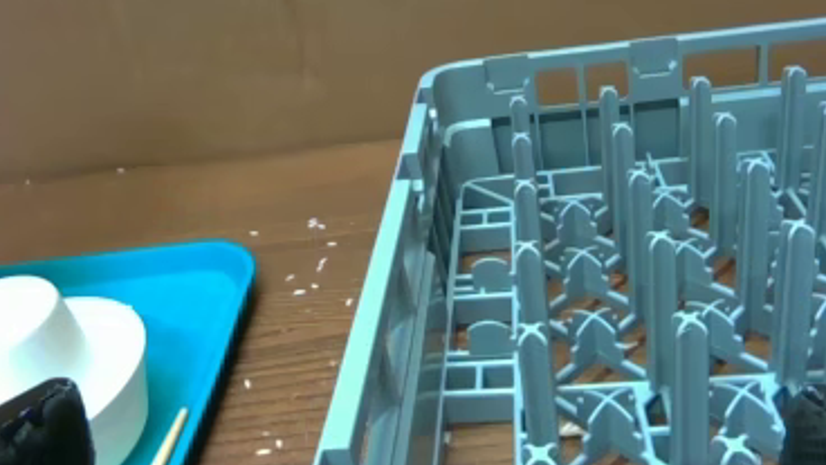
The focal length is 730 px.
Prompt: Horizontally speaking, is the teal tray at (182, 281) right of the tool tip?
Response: nope

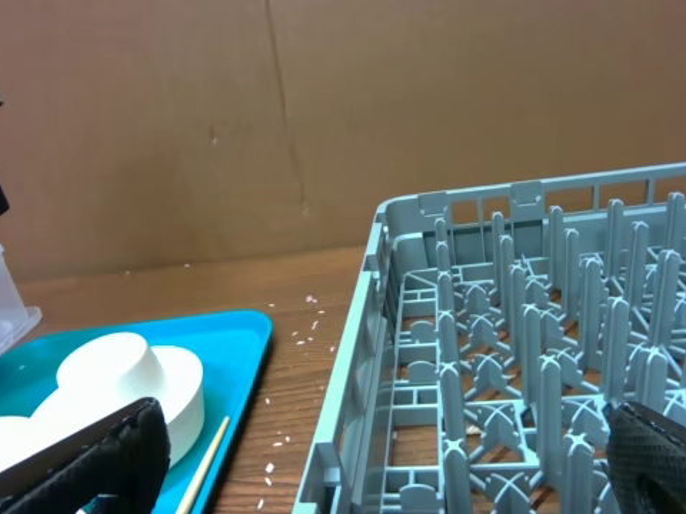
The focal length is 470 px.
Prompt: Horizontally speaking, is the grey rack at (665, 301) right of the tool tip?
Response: yep

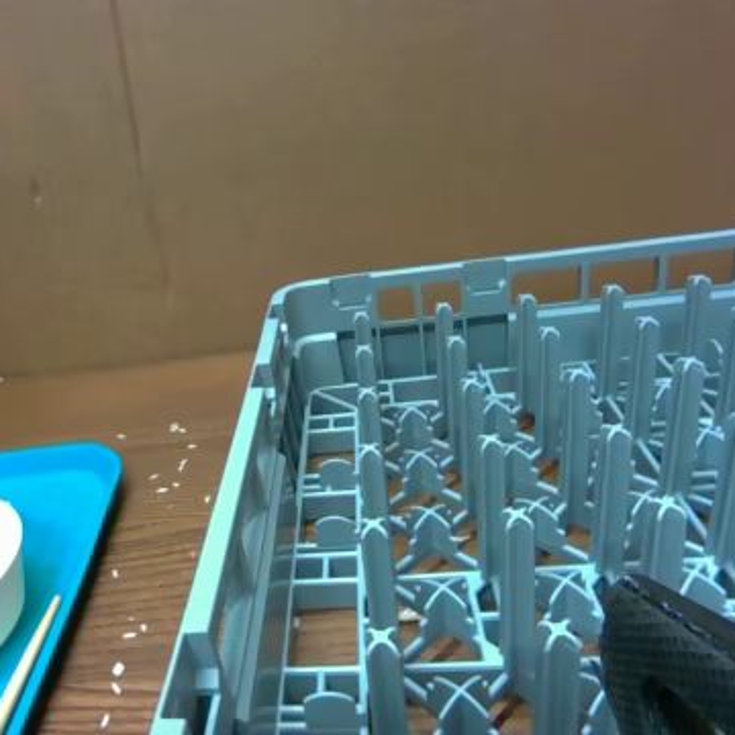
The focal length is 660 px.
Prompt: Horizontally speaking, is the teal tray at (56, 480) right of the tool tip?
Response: nope

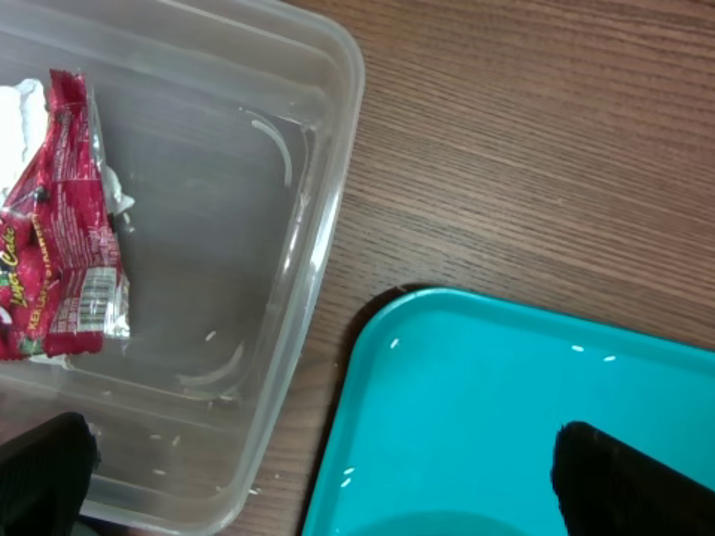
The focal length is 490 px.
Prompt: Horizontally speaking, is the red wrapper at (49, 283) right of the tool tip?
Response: nope

